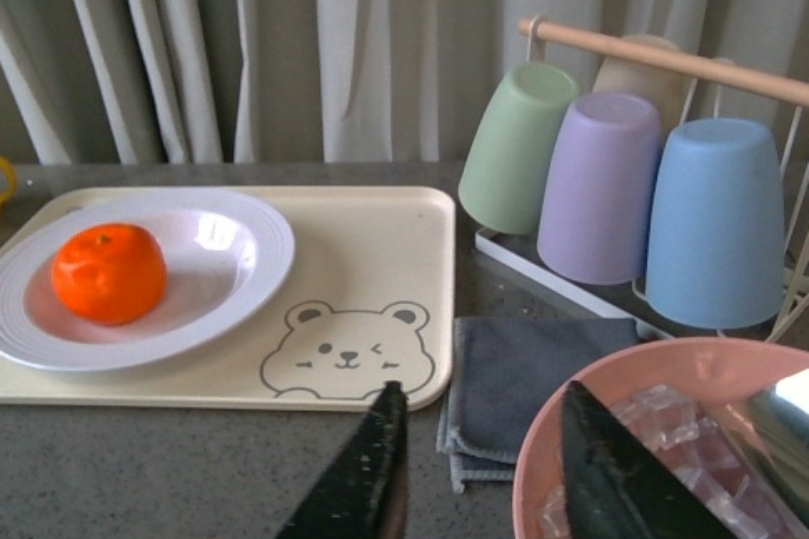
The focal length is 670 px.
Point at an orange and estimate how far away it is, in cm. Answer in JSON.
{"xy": [109, 269], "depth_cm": 44.5}
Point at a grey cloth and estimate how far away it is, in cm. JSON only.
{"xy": [509, 364], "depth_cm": 42.1}
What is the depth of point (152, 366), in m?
0.438
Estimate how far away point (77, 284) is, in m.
0.442
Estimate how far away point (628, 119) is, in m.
0.379
